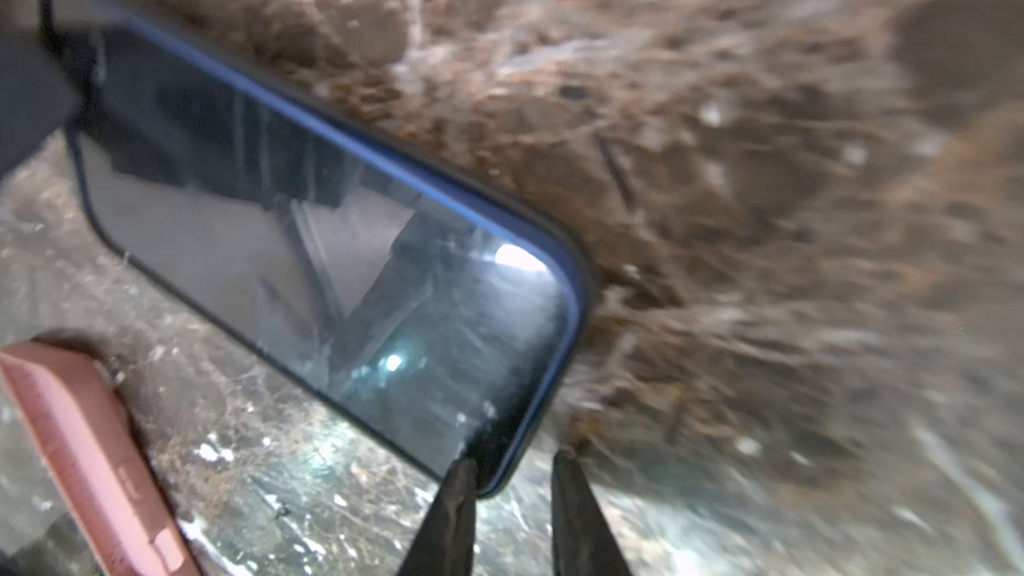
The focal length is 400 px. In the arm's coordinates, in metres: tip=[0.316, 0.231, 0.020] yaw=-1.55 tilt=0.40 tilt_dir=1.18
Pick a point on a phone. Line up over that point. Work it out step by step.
Phone: pixel (211, 160)
Going straight down, the gripper lands at: (510, 474)
Error right in the image ≈ -0.077 m
Error up in the image ≈ 0.068 m
Image right, in the arm's axes = (cos(yaw), sin(yaw)) = (cos(-1.55), sin(-1.55)) = (0.021, -1.000)
Image up, in the arm's axes = (-sin(yaw), cos(yaw)) = (1.000, 0.021)
Move = error right × image right + error up × image up = -0.077 × (0.021, -1.000) + 0.068 × (1.000, 0.021) = (0.066, 0.078) m
Goal = tip + move = (0.316, 0.231) + (0.066, 0.078) = (0.382, 0.309) m
Distance to move = √(0.066² + 0.078²) = 0.102 m
Already lined up (within 0.02 m)? 0.102 ≥ 0.02, so no
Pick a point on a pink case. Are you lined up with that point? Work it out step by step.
Pink case: pixel (129, 494)
Going straight down, the gripper lands at: (510, 474)
Error right in the image ≈ -0.179 m
Error up in the image ≈ -0.070 m
Image right, in the arm's axes = (cos(yaw), sin(yaw)) = (cos(-1.55), sin(-1.55)) = (0.021, -1.000)
Image up, in the arm's axes = (-sin(yaw), cos(yaw)) = (1.000, 0.021)
Move = error right × image right + error up × image up = -0.179 × (0.021, -1.000) + (-0.070) × (1.000, 0.021) = (-0.074, 0.178) m
Goal = tip + move = (0.316, 0.231) + (-0.074, 0.178) = (0.242, 0.409) m
Distance to move = √((-0.074)² + 0.178²) = 0.193 m
Lined up (within 0.02 m)? 0.193 ≥ 0.02, so no
